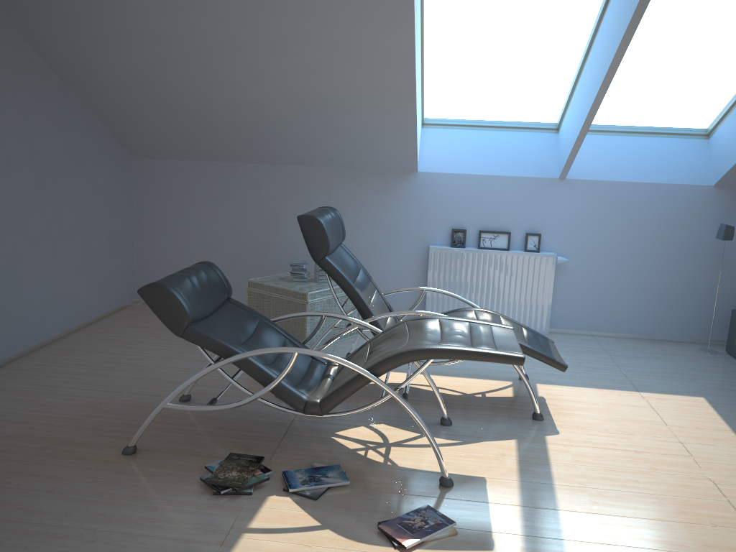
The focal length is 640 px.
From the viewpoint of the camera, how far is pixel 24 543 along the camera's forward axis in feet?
8.74

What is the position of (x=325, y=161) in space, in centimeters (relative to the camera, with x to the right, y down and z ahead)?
(-40, -110, 613)

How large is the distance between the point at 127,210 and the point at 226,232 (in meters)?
1.01

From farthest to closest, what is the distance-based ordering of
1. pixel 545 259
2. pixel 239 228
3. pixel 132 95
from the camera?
pixel 239 228 → pixel 545 259 → pixel 132 95

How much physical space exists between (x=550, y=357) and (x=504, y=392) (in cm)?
58

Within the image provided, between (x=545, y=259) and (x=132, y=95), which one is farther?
(x=545, y=259)

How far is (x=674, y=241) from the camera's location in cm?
599

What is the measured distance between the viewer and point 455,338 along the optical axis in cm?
348

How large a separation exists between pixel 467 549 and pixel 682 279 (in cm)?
432

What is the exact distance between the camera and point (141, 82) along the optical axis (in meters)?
5.10

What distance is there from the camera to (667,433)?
404 cm

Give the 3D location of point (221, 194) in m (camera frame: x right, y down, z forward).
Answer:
(-1.48, -0.82, 6.42)

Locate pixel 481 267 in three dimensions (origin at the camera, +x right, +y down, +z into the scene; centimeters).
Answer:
(109, -8, 612)

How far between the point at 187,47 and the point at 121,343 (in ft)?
8.07

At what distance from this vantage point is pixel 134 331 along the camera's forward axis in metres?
5.70

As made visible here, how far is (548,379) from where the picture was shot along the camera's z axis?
4.92 metres

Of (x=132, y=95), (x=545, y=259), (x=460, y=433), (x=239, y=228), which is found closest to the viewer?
(x=460, y=433)

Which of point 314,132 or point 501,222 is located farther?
point 501,222

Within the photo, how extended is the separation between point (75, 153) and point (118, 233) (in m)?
1.04

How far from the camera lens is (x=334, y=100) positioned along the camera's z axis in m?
5.09

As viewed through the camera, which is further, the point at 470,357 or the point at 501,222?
the point at 501,222

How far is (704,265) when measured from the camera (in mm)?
5995

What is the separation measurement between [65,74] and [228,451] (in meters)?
3.43
